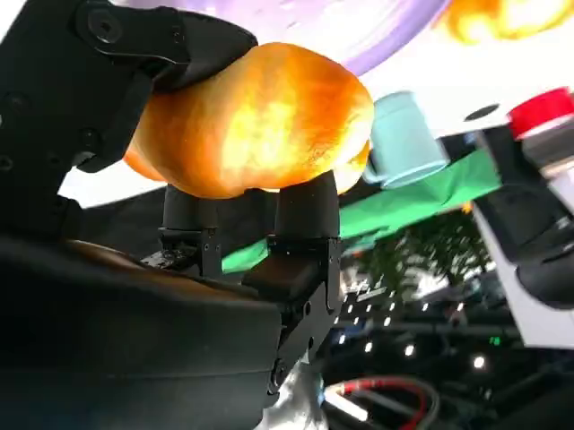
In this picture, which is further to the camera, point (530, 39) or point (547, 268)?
point (547, 268)

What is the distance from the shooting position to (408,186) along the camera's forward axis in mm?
951

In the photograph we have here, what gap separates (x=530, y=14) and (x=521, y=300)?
2558 mm

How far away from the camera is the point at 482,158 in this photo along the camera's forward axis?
3.118 ft

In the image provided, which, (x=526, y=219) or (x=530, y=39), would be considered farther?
(x=526, y=219)

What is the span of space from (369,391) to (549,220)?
11.531 ft

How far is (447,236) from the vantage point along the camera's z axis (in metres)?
4.08

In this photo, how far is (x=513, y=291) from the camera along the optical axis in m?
2.30

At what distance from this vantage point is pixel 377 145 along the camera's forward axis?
415 millimetres

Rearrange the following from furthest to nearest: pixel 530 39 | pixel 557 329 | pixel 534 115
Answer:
pixel 557 329, pixel 534 115, pixel 530 39

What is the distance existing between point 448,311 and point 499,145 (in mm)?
3852

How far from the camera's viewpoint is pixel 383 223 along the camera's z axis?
1.00 metres

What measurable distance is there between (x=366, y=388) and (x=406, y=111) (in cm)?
431.6

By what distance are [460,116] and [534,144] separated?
161.8 centimetres

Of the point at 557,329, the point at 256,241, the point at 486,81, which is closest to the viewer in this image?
the point at 486,81

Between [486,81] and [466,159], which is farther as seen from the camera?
[466,159]

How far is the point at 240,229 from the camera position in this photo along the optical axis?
811mm

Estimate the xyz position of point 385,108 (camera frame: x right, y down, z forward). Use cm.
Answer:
(11.2, -12.6, 40.2)

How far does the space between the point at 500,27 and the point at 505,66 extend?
201 millimetres

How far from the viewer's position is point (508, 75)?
44.9cm

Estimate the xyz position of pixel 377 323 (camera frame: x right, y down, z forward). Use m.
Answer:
(1.192, 1.406, 4.663)

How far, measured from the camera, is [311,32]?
24.7cm

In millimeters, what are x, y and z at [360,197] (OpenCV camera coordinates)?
(189, -54, 914)
